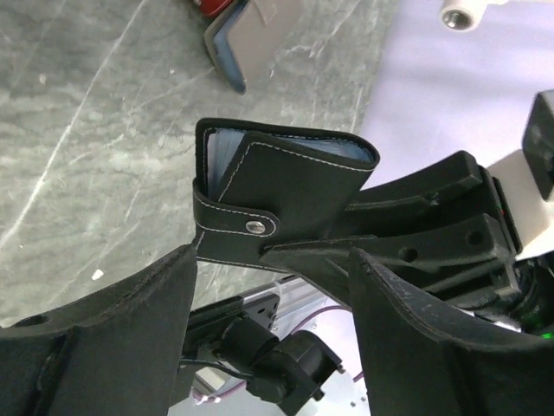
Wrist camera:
<question>Estimate the distance between the camera and the spot at pixel column 478, row 230. In meters, please. Answer in JSON.</question>
<answer>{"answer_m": 0.178}</answer>
<question>Estimate the distance between the camera and the spot at pixel column 299, row 270. In meters, please. Answer in JSON.</question>
<answer>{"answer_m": 0.222}</answer>
<question>Estimate the distance between the camera and the spot at pixel column 89, row 172. In meters, please. Answer in JSON.</question>
<answer>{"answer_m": 0.286}</answer>
<question>Estimate the distance between the camera and the spot at pixel column 418, row 196. In meters, please. Answer in JSON.</question>
<answer>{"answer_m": 0.207}</answer>
<question>Estimate the distance between the camera and the spot at pixel column 267, row 195. In meters, please. Answer in JSON.</question>
<answer>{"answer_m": 0.173}</answer>
<question>Estimate the distance between the camera and the spot at pixel column 469, row 334. In meters, please. Answer in JSON.</question>
<answer>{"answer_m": 0.066}</answer>
<question>What's the camera's distance to the spot at pixel column 164, row 328? In meters, please. Answer in JSON.</question>
<answer>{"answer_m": 0.109}</answer>
<question>how far apart the spot at pixel column 418, row 196 and the spot at pixel column 164, row 328
In meters, please. Answer in JSON.</question>
<answer>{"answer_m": 0.154}</answer>
